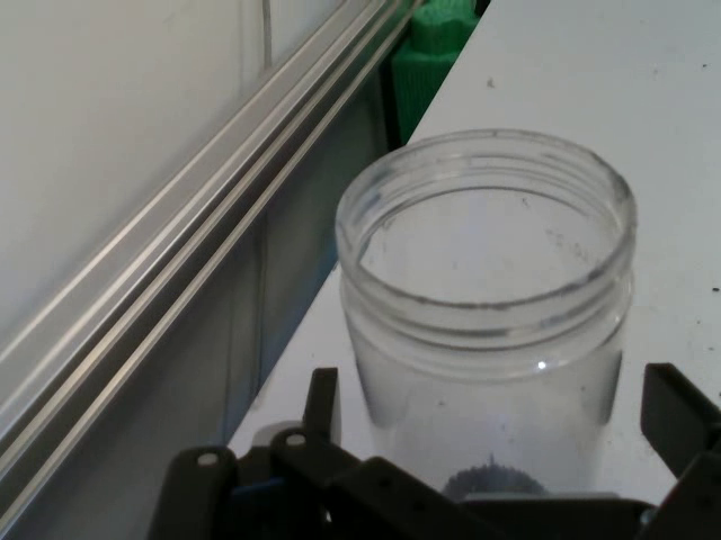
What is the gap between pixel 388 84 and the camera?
86.9cm

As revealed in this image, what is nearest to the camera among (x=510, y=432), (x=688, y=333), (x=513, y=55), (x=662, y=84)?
(x=510, y=432)

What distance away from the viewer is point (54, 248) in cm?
47.2

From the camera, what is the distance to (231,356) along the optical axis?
0.73 meters

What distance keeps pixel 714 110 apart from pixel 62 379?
1.498 feet

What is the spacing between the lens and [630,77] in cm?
52.4

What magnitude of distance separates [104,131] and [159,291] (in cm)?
13.7

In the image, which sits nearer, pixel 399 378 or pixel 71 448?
pixel 399 378

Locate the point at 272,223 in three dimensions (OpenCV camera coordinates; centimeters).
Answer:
(-9.7, -5.3, 75.1)

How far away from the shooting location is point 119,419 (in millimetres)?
571

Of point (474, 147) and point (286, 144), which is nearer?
point (474, 147)

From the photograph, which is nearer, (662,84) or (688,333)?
(688,333)

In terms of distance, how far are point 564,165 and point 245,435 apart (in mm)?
230

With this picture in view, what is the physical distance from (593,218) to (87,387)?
0.34 metres

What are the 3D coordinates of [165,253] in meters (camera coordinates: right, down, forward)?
(-0.133, -0.012, 0.467)

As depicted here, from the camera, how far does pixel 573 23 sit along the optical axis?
1.989 ft

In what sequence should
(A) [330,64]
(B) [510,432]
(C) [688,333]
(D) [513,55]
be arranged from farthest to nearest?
1. (A) [330,64]
2. (D) [513,55]
3. (C) [688,333]
4. (B) [510,432]

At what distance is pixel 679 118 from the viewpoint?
18.59 inches

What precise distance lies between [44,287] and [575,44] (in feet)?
1.50

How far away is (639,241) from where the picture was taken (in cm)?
39.0

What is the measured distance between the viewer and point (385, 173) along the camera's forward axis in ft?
0.52

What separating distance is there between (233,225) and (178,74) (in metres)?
0.15

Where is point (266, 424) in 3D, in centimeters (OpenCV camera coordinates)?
(-4.6, 7.6, 33.7)
